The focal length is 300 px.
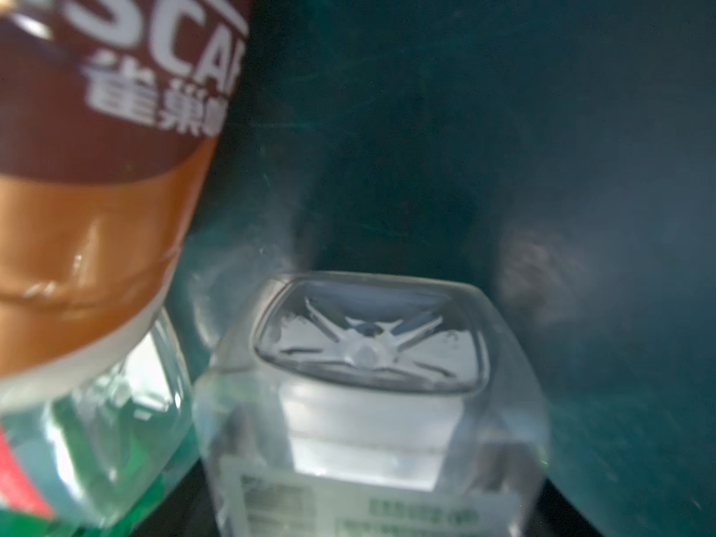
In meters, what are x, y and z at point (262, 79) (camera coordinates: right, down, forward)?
(-0.026, -0.048, 0.078)

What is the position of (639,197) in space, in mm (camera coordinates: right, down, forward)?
(69, -17, 75)

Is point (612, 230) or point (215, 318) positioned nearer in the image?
point (612, 230)

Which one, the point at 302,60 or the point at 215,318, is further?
the point at 215,318

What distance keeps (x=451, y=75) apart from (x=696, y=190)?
0.064 metres

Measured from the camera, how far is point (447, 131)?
0.249ft

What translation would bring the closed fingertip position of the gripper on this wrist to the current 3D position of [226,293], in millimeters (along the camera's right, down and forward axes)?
(-43, -36, 11)

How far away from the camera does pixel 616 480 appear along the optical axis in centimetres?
11.2

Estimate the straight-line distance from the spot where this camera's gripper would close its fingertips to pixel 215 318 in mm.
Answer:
59

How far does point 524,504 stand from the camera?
0.218ft

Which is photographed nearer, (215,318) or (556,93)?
(556,93)

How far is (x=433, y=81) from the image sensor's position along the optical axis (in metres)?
0.072

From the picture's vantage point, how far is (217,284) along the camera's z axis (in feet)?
0.350

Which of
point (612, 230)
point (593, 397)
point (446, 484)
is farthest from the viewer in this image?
point (593, 397)

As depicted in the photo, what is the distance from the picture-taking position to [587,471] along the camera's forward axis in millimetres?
112

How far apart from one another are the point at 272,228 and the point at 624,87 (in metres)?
0.095

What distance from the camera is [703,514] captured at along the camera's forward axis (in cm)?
11.1

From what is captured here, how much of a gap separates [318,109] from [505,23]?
0.154 feet

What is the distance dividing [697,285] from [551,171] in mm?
49

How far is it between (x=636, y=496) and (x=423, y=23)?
15.8 cm

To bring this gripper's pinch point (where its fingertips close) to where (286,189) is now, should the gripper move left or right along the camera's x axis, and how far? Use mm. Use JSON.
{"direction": "left", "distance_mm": 18}

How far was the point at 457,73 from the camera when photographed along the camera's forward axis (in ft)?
0.231

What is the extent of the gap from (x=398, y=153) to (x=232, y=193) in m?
0.052

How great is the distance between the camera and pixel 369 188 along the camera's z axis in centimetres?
8.5

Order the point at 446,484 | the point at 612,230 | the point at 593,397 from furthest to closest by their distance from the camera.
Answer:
the point at 593,397 > the point at 612,230 > the point at 446,484

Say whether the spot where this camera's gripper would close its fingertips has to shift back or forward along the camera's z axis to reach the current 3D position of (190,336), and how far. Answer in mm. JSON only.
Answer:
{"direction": "forward", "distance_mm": 21}

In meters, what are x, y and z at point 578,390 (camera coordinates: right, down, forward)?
(0.070, 0.036, 0.100)
